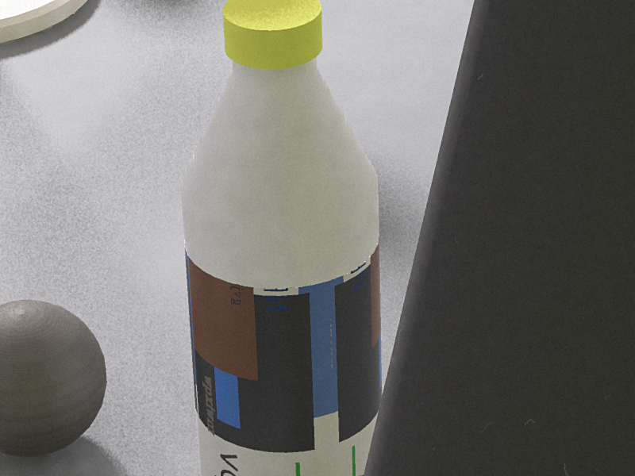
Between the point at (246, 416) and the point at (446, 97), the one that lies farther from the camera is the point at (446, 97).
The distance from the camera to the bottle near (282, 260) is 28.3in.
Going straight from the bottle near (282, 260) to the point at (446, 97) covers 15.0in.
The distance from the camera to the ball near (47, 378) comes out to 32.3in.
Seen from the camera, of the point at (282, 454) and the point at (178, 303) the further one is the point at (178, 303).
